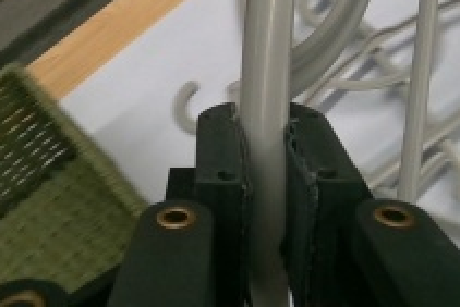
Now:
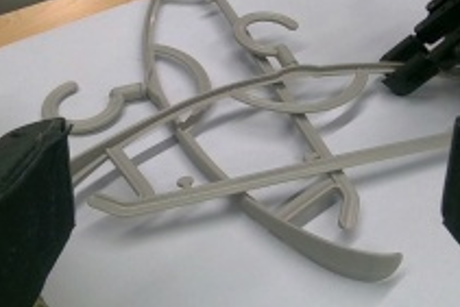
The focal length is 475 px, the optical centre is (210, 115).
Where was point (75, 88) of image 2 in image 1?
[195, 87]
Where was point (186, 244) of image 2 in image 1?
hidden
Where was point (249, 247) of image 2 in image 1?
hidden
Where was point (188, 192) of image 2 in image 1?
hidden
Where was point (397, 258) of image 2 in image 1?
out of view
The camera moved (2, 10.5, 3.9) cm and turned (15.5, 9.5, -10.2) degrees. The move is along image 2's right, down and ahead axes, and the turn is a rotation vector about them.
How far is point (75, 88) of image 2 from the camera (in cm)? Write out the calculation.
Match in image 1: (195, 87)
Lens distortion: small
With the camera's turn undone = (195, 87) rotated by (-15.5, -9.5, 10.2) degrees = (107, 208)
Shift in y = 208 - 88 = 120 px
Pixels from centre = 208 - 115 = 93 px
Depth = (focal length * move down - pixels from centre * move ahead) / shift = (475 * 10.5 - 93 * 3.9) / 120 = (4987.5 - 362.7) / 120 = 4624.8 / 120 = 38.5 cm
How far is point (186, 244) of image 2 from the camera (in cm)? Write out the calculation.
Match in image 1: hidden, so can't triangulate
Estimated depth ~ 28.7 cm
